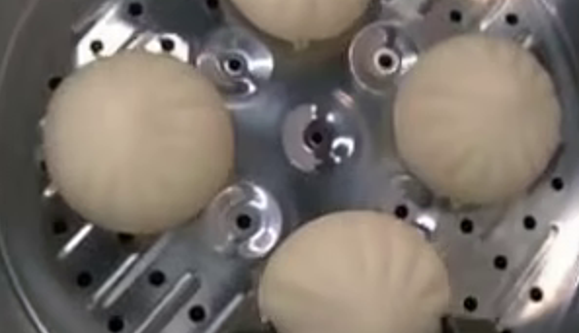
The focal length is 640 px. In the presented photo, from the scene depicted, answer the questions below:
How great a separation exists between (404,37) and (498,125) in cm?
8.2

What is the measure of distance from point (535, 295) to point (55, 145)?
0.216m

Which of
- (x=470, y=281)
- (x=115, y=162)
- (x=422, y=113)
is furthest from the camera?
(x=470, y=281)

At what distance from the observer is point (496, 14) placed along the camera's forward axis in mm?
314

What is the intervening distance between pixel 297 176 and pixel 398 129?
50 millimetres

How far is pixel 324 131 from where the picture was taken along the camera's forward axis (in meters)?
0.295

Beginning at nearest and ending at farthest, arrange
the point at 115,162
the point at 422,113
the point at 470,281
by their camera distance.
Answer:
the point at 115,162, the point at 422,113, the point at 470,281

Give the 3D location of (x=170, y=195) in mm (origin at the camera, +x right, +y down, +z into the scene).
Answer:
(-44, 11, 244)

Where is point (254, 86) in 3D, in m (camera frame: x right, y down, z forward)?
(-0.016, -0.036, 0.299)

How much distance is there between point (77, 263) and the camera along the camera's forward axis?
10.73 inches

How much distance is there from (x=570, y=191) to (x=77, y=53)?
9.26 inches

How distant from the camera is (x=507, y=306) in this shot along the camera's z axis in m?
0.284

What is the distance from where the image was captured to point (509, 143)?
9.74 inches

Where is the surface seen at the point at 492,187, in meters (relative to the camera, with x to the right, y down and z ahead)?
(0.083, 0.009, 0.257)

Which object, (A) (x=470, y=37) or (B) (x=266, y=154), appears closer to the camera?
(A) (x=470, y=37)

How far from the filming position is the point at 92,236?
276 millimetres

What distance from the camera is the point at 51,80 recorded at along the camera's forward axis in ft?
0.961

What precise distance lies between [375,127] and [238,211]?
0.243ft

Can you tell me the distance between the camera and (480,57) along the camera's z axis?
0.252 m

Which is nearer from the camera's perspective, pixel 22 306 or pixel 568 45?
pixel 22 306

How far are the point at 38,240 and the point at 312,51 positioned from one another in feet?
0.482

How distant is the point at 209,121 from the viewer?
0.813 feet
